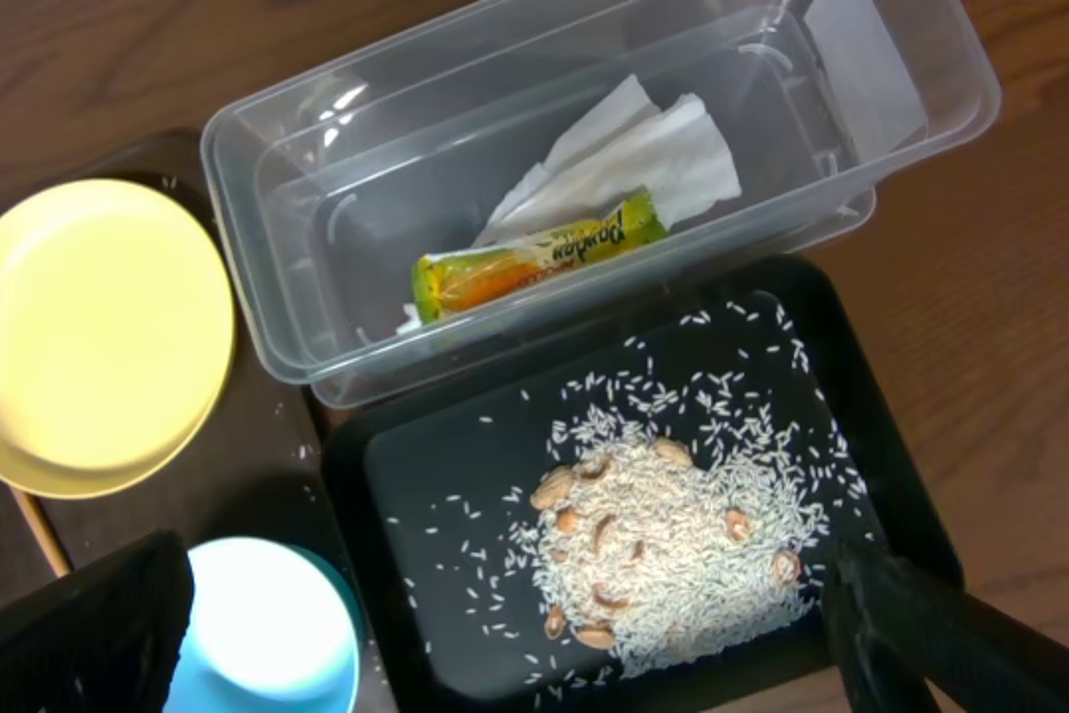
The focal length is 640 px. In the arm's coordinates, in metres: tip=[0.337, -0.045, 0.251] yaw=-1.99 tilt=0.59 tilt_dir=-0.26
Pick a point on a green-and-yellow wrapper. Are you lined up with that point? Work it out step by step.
Green-and-yellow wrapper: pixel (462, 278)
Spot straight below the gripper: (551, 492)
Gap right in the picture ~ -0.044 m
Gap up in the picture ~ 0.108 m
Picture right, in the arm's axes = (cos(yaw), sin(yaw)) = (cos(-1.99), sin(-1.99)) = (-0.407, -0.913)
Picture up, in the arm's axes = (-sin(yaw), cos(yaw)) = (0.913, -0.407)
Move = gap right * picture right + gap up * picture up = -0.044 * (-0.407, -0.913) + 0.108 * (0.913, -0.407) = (0.117, -0.004) m
New position = tip + move = (0.337, -0.045) + (0.117, -0.004) = (0.454, -0.049) m
Length of the move = sqrt(0.117**2 + (-0.004)**2) = 0.117 m
Lined up (within 0.02 m)? 0.117 >= 0.02, so no
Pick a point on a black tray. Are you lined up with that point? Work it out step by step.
Black tray: pixel (414, 454)
Spot straight below the gripper: (551, 492)
Gap right in the picture ~ -0.076 m
Gap up in the picture ~ 0.020 m
Picture right, in the arm's axes = (cos(yaw), sin(yaw)) = (cos(-1.99), sin(-1.99)) = (-0.407, -0.913)
Picture up, in the arm's axes = (-sin(yaw), cos(yaw)) = (0.913, -0.407)
Move = gap right * picture right + gap up * picture up = -0.076 * (-0.407, -0.913) + 0.020 * (0.913, -0.407) = (0.049, 0.061) m
New position = tip + move = (0.337, -0.045) + (0.049, 0.061) = (0.386, 0.016) m
Length of the move = sqrt(0.049**2 + 0.061**2) = 0.078 m
Lined up (within 0.02 m)? 0.078 >= 0.02, so no
